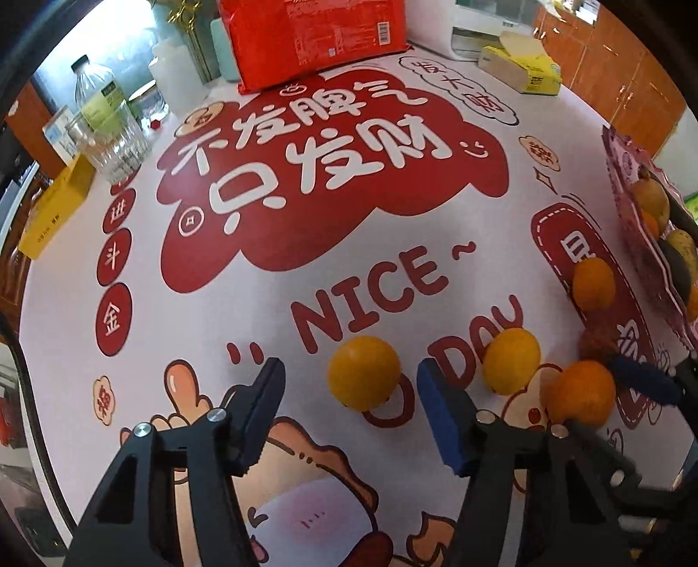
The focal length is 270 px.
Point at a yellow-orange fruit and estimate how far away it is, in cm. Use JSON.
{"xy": [364, 373], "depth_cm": 10.9}
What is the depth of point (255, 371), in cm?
13.8
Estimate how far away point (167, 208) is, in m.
0.19
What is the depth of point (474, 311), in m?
0.14
